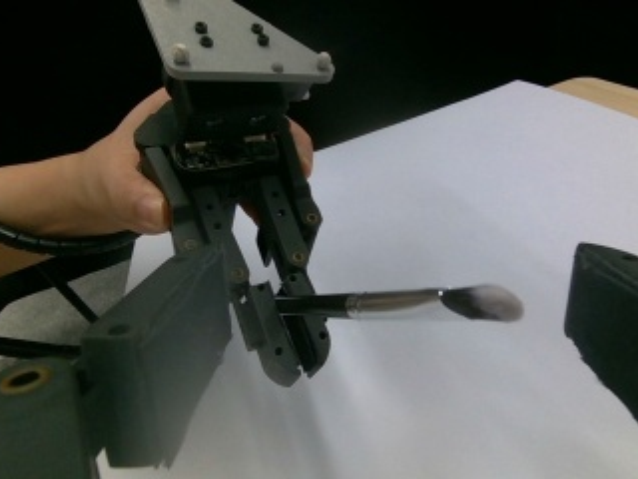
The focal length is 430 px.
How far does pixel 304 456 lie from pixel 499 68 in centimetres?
101.3

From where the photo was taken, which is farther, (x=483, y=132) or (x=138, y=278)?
(x=483, y=132)

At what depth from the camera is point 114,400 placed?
0.216ft

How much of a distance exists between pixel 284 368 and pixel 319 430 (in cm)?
8.4

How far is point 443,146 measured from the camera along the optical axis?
1.478 feet

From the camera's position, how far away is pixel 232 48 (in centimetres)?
16.0

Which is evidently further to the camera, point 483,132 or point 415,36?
point 415,36

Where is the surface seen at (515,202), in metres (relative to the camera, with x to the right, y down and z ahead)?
(0.161, -0.030, 0.341)

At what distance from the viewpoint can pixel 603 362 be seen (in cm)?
8.0

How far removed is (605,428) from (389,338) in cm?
12.1

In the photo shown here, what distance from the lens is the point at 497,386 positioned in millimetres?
221

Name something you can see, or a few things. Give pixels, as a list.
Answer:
- slim makeup brush (387,300)

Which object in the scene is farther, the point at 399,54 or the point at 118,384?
the point at 399,54

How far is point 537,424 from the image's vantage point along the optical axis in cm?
20.0

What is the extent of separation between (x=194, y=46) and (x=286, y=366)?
0.121 meters

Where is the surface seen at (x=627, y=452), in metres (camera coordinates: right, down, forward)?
(0.136, 0.094, 0.179)

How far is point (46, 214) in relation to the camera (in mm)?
261

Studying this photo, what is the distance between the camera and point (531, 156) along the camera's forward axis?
390mm
